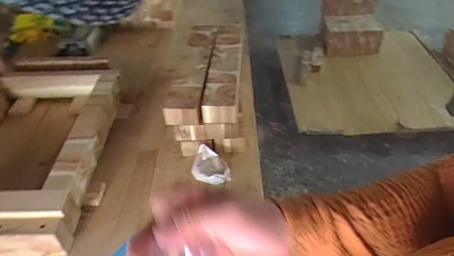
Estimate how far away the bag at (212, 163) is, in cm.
66.0
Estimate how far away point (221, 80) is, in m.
0.73
